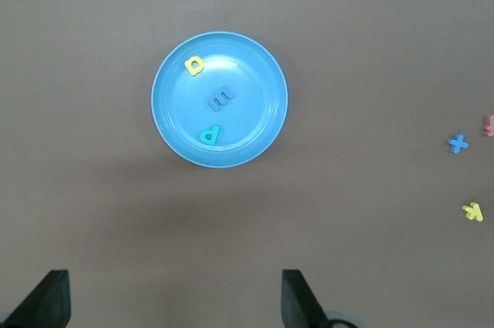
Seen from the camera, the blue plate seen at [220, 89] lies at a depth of 53.5 cm.
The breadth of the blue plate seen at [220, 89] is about 19.7 cm.
